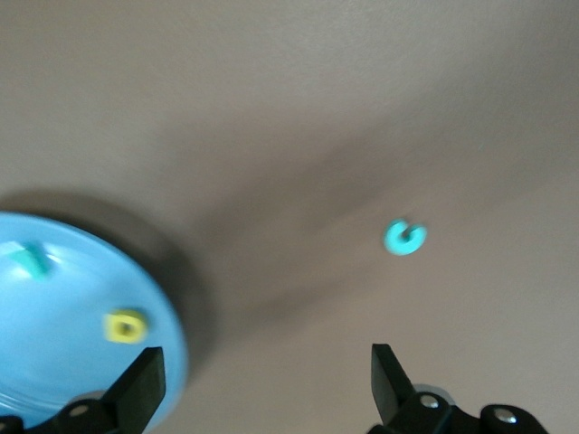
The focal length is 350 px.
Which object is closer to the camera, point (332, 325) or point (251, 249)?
point (251, 249)

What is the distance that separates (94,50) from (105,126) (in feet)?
0.137

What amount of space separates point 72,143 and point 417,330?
275 millimetres

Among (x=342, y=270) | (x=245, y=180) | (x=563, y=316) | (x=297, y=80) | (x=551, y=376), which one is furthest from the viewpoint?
(x=551, y=376)

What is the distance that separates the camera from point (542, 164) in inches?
9.02

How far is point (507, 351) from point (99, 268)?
319 millimetres

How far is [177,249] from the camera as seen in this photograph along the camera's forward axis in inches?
9.51

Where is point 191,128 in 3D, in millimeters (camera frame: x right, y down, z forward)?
(-62, -56, 214)

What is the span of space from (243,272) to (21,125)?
0.541ft

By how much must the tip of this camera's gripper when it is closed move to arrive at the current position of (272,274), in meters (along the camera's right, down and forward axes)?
(-0.004, -0.024, 0.087)

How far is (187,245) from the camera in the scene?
0.791ft

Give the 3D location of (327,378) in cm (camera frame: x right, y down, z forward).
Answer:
(2.9, 13.0, 28.8)

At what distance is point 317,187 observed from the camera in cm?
23.0

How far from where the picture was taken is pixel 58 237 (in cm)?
22.3

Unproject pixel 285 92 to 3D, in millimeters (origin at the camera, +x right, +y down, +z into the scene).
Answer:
(-4, -76, 208)

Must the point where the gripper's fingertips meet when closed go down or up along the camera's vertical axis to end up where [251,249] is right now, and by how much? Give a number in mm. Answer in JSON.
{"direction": "up", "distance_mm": 43}

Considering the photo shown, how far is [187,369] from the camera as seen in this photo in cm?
28.0

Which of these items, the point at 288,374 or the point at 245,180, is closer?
the point at 245,180

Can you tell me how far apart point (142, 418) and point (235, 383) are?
171mm

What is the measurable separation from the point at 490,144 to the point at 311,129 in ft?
0.380

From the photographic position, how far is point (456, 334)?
0.276m

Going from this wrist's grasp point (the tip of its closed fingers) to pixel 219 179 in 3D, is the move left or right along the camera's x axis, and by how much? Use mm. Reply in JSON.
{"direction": "left", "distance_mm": 37}

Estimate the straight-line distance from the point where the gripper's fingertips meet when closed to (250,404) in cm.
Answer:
16.3

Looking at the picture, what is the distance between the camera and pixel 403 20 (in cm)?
19.7

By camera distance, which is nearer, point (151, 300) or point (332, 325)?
point (151, 300)

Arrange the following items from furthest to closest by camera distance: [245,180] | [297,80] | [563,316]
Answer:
[563,316]
[245,180]
[297,80]

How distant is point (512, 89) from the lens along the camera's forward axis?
21.2 cm
